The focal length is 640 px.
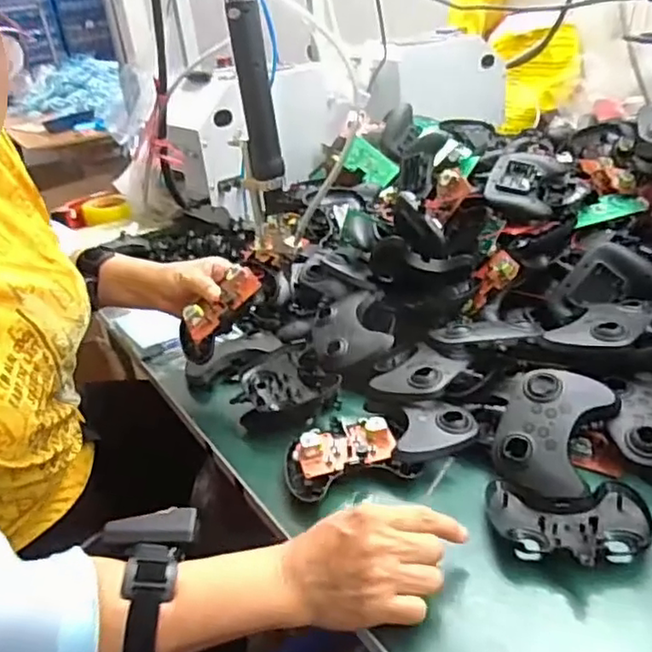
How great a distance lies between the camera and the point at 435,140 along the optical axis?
0.98m

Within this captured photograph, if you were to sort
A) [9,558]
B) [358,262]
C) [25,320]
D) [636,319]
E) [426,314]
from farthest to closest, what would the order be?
[358,262]
[426,314]
[636,319]
[25,320]
[9,558]

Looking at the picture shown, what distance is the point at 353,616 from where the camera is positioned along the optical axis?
1.460ft

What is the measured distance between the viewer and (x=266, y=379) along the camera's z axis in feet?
2.40

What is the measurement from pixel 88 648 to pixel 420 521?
0.24 meters

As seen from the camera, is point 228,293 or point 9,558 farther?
point 228,293

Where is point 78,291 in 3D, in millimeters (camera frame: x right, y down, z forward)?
(-258, -36, 666)

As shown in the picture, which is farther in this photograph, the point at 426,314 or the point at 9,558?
the point at 426,314

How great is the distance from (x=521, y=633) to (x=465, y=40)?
54.23 inches

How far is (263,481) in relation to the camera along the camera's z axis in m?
0.63

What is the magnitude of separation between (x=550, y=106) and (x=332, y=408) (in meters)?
2.16

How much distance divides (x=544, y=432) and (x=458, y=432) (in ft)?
0.25

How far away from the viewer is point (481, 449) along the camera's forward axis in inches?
23.34

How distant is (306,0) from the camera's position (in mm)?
1602

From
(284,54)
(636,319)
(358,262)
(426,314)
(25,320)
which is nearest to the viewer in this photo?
(25,320)

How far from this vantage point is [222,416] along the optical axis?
72.4 cm

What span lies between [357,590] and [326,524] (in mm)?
60

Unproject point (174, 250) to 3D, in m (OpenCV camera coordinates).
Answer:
(-0.277, -0.137, 1.167)

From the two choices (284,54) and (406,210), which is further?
(284,54)

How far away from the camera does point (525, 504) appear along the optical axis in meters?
0.55

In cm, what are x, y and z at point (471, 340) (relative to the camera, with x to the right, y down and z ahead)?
(15.3, 1.5, 67.2)

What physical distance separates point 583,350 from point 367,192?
51.7 centimetres

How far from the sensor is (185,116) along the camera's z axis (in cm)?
118.0
